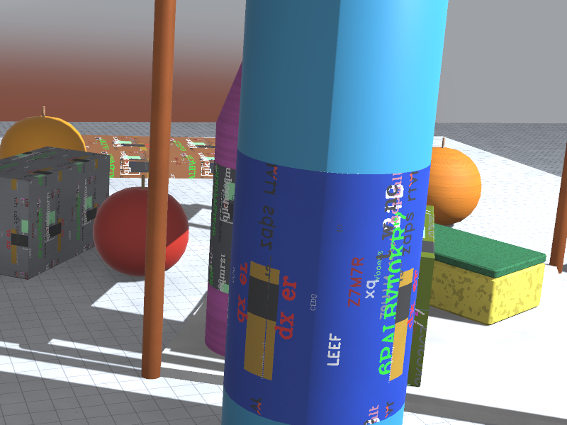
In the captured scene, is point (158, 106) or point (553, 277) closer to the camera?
point (158, 106)

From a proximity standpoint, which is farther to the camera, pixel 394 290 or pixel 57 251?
pixel 57 251

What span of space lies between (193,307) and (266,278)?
0.883 feet

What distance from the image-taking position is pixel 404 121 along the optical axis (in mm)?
405

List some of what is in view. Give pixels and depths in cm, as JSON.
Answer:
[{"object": "box", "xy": [49, 207], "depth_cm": 72.9}]

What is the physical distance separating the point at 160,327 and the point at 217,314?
1.64 inches

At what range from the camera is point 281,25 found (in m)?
0.397

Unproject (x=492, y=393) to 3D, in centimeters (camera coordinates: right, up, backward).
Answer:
(12.0, -10.4, -56.2)

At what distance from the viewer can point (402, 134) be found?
0.407 metres

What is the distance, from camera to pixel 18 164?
29.47 inches

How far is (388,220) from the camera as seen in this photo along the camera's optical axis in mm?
414

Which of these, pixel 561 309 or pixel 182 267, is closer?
pixel 561 309

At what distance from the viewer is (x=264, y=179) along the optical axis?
41.5 cm

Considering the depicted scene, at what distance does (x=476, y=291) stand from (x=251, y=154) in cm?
30.1

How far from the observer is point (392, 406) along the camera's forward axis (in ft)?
1.463

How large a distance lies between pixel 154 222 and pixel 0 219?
218 mm

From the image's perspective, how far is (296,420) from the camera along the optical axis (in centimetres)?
43.1

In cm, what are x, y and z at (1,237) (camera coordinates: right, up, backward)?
(-20.7, -1.8, -71.5)
